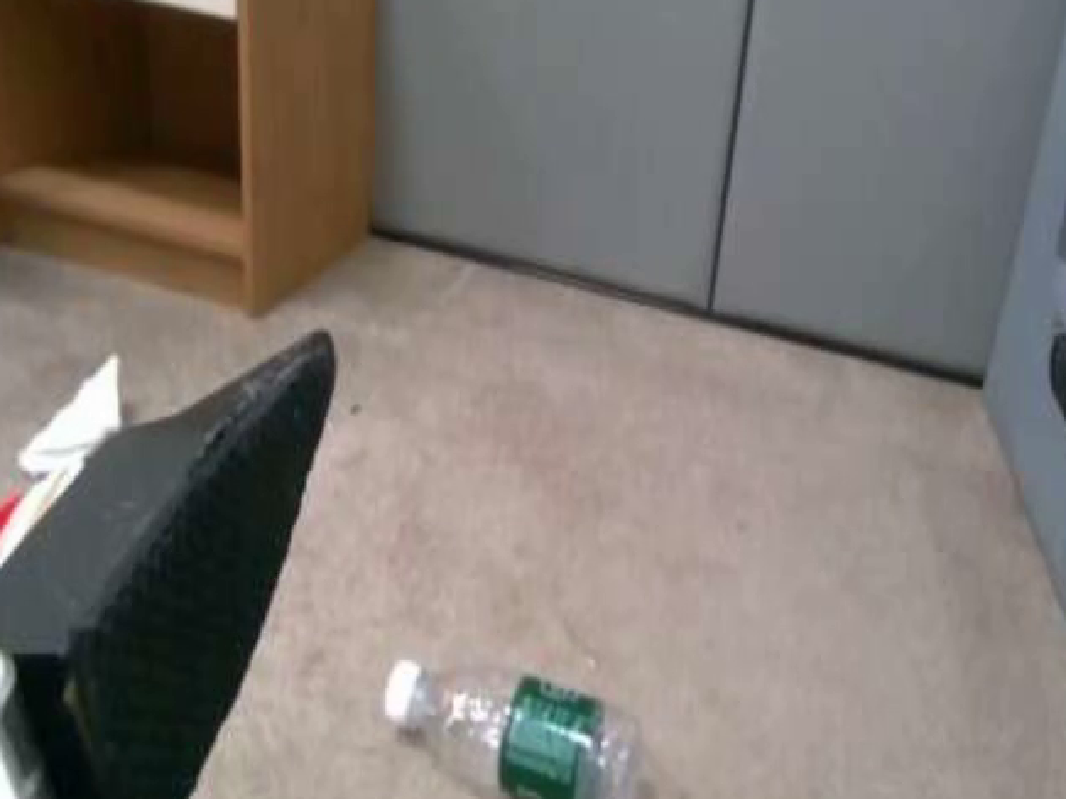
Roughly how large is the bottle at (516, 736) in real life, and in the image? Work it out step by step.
Physical size ≈ 18.1 cm
Edge pixels: (385, 689), (638, 780)
Apparent size = √((638 - 385)² + (780 - 689)²) = 269 px
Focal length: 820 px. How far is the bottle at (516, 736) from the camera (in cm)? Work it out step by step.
Depth = focal length · physical size / apparent size = 820 · 18.1 / 269 = 55.2 cm
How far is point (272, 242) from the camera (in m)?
1.021
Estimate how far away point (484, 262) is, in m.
1.247
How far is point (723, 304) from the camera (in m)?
1.256
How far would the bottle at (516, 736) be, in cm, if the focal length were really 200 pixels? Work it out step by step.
Depth = focal length · physical size / apparent size = 200 · 18.1 / 269 = 13.5 cm
